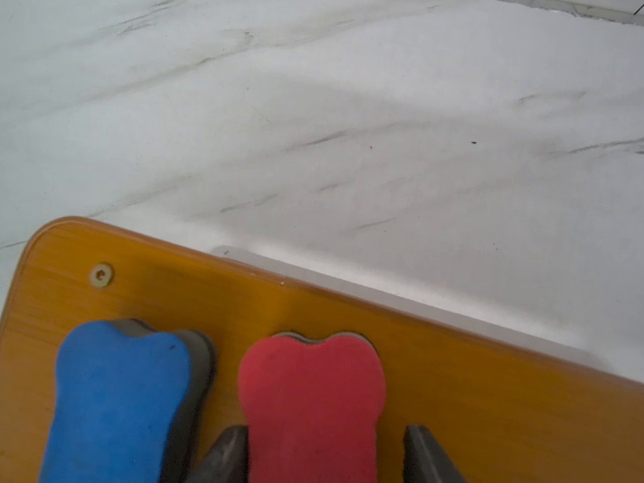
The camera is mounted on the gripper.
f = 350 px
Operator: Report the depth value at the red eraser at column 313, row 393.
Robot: 82 mm
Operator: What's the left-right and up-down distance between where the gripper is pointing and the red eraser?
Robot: left: 3 mm, up: 22 mm
